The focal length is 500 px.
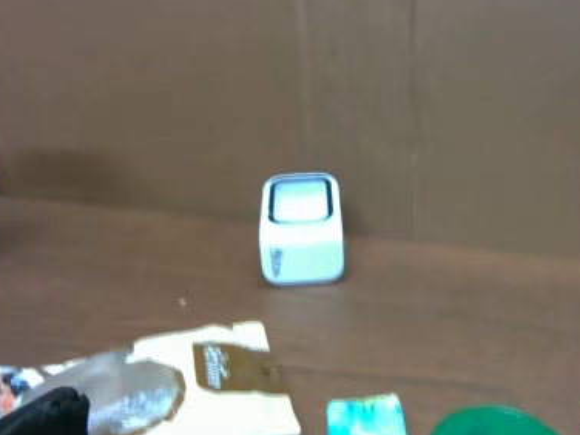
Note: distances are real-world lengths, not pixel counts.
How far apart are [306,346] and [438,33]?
1.172 ft

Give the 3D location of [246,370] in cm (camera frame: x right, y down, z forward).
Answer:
(-3.2, 11.7, 38.4)

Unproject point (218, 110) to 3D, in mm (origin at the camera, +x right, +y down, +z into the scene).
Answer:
(-95, -146, 703)

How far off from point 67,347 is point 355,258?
0.313 meters

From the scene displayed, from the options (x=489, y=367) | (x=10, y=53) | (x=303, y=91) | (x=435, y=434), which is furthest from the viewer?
(x=10, y=53)

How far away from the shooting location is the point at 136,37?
28.64 inches

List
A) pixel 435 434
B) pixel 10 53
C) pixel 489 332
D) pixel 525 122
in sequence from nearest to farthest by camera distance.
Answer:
1. pixel 435 434
2. pixel 489 332
3. pixel 525 122
4. pixel 10 53

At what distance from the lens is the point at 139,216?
2.624 ft

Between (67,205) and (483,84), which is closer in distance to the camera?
(483,84)

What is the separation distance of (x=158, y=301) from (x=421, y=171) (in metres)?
0.334

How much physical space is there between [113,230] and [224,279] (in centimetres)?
26.0

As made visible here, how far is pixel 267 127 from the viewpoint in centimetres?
67.6

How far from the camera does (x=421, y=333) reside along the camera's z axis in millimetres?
442

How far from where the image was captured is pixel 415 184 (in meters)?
0.602

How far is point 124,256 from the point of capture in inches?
26.20

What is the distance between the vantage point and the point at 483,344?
41.6 centimetres

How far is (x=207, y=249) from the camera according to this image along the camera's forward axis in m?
0.662

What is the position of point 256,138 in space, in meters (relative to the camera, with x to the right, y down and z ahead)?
(-0.042, -0.107, 0.690)

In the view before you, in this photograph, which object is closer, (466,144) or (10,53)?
(466,144)

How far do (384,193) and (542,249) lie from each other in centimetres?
20.0

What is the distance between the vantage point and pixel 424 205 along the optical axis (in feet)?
1.987

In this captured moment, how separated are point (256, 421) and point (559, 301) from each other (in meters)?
0.323

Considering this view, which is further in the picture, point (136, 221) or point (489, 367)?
point (136, 221)
